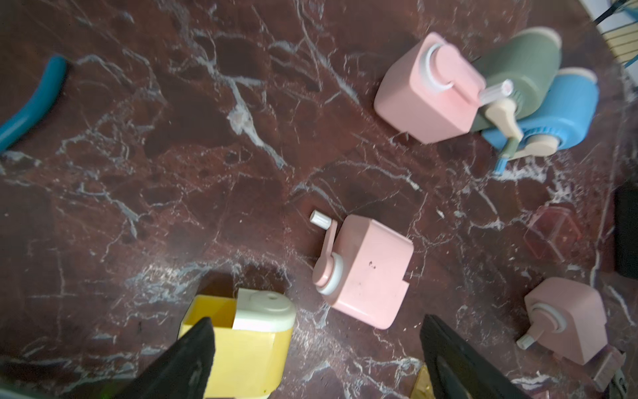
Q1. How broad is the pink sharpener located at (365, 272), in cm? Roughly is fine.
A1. 8cm.

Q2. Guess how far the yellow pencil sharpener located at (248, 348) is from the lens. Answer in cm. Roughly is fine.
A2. 17cm.

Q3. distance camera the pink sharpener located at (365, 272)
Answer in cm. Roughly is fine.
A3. 18cm.

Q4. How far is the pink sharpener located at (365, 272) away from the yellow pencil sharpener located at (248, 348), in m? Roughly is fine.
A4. 0.10m.

